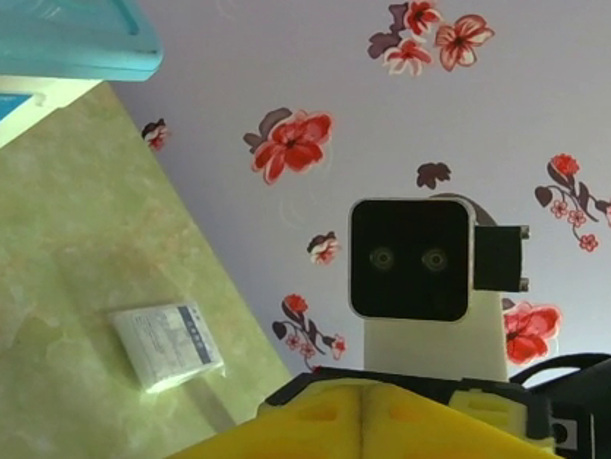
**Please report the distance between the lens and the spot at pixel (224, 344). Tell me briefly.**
Looks like 61.7 cm.

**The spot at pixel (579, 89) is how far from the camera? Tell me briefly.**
Close to 61.5 cm.

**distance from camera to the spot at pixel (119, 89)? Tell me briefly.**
Estimated at 78.5 cm.

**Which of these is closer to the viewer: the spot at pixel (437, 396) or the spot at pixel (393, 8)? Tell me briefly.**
The spot at pixel (437, 396) is nearer the lens.

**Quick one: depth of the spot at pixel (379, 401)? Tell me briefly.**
The spot at pixel (379, 401) sits about 8.3 cm away.

